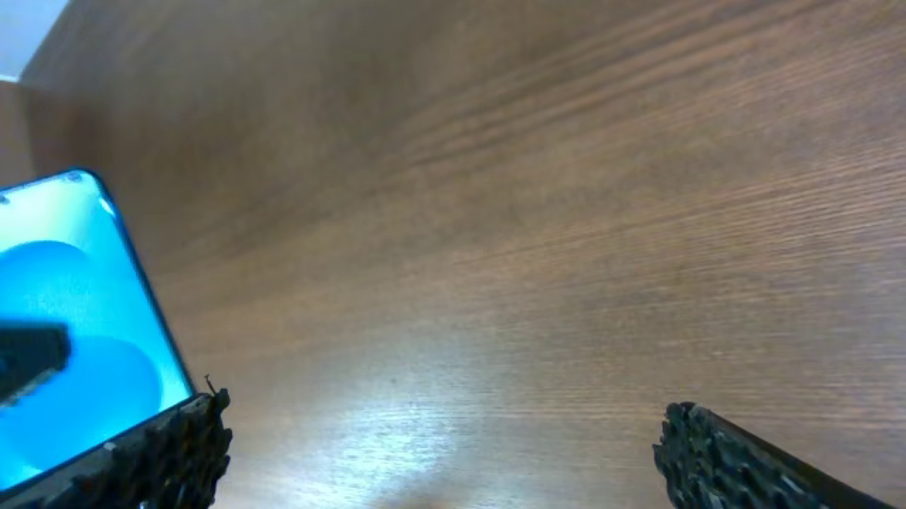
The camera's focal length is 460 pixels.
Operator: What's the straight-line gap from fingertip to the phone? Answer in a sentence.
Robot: The gap between the jaw tips and the phone is about 7.8 in.
